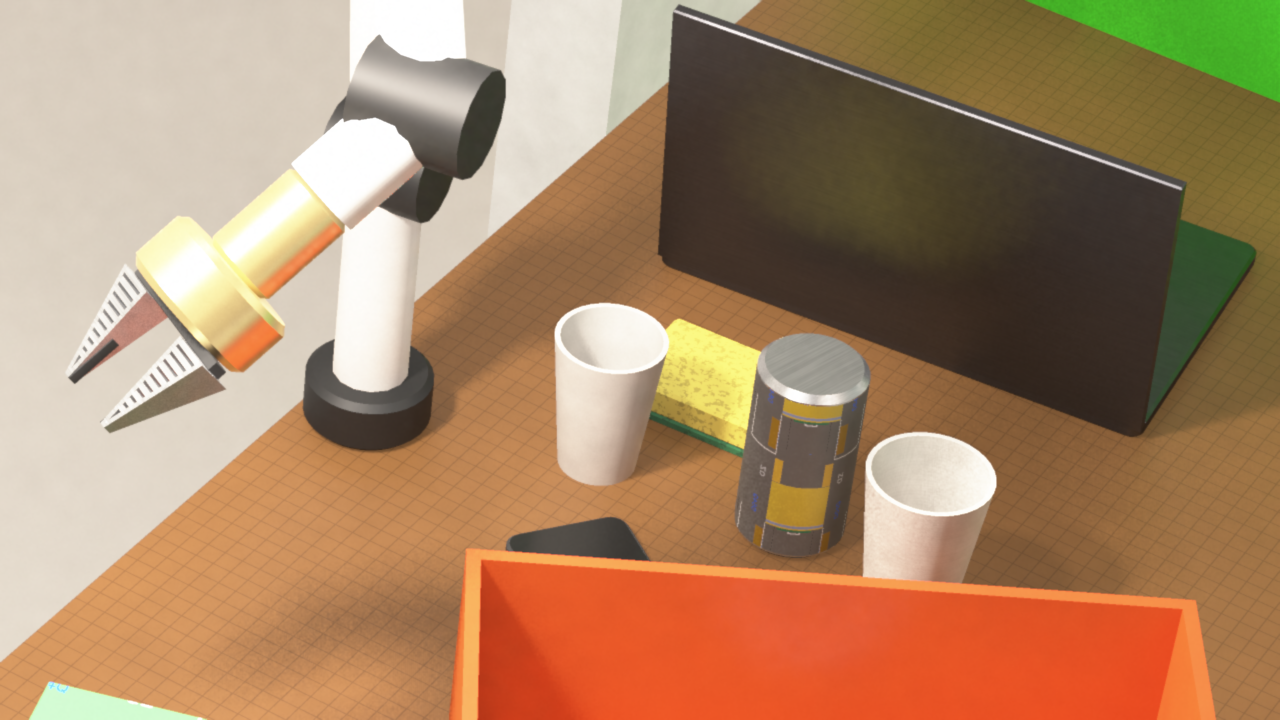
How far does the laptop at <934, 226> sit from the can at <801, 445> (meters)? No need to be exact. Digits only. 0.2
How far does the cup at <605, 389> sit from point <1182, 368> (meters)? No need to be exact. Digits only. 0.4
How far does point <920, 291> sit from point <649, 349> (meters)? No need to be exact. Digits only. 0.2
